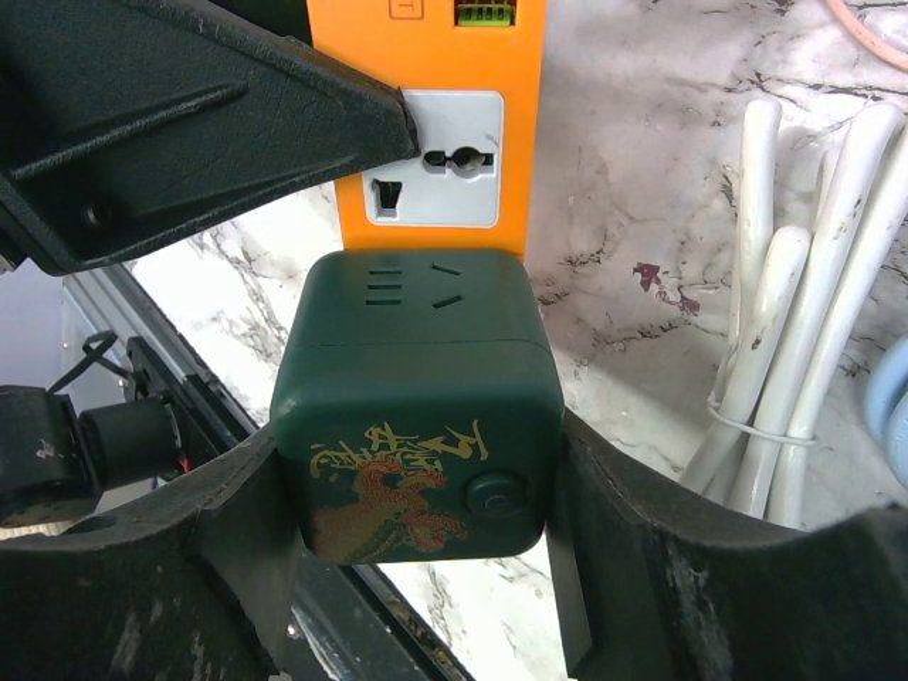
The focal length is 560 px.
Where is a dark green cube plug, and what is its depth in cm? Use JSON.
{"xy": [417, 407], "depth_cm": 10.1}
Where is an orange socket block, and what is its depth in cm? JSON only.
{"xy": [407, 43], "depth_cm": 11.5}
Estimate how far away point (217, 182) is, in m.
0.125
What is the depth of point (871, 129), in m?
0.113
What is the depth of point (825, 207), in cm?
12.1
